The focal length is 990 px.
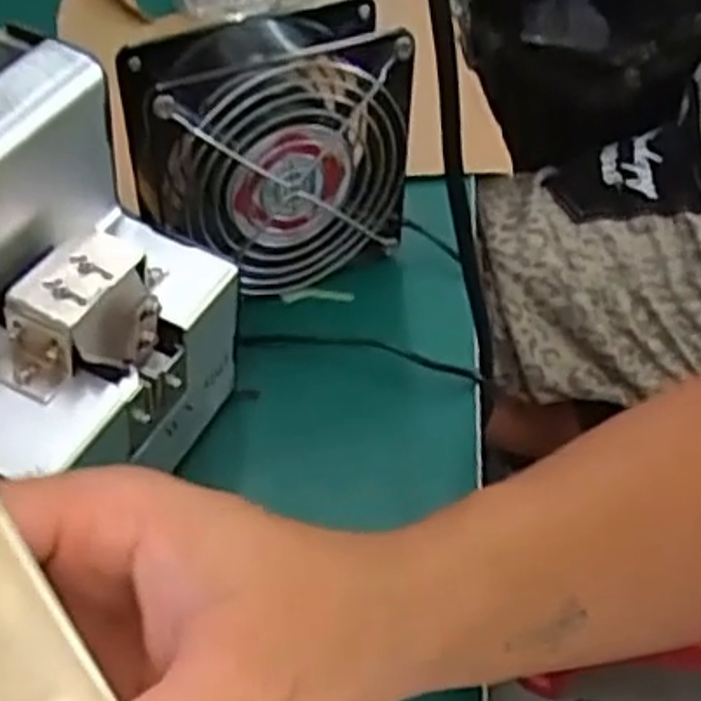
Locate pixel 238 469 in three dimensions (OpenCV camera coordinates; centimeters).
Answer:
(-5.0, 5.4, 43.8)

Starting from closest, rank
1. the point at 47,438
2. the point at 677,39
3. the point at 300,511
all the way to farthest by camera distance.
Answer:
1. the point at 47,438
2. the point at 300,511
3. the point at 677,39

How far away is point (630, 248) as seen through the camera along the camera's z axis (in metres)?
0.796

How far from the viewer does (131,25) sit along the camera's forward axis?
2.137ft

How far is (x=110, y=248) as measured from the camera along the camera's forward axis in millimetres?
344

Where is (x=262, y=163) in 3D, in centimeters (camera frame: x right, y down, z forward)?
(-3.8, -7.9, 42.7)

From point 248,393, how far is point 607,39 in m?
0.694

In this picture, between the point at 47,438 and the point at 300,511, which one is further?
the point at 300,511

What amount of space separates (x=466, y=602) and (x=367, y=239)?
255 mm

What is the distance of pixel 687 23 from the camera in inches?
34.76

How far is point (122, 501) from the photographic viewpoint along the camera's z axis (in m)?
0.225

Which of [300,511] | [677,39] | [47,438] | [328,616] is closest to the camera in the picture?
[328,616]

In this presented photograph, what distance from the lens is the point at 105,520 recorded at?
219 mm

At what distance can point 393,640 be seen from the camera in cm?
23.6

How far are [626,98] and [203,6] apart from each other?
42.6cm

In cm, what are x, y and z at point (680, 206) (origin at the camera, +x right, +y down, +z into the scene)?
(25.8, -11.1, 78.4)

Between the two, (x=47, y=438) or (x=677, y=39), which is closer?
(x=47, y=438)

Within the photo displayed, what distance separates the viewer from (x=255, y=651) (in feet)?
0.689

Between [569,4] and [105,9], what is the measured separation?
1.537ft

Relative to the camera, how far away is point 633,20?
966mm

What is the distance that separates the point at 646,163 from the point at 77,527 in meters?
0.681

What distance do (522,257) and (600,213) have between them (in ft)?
0.266
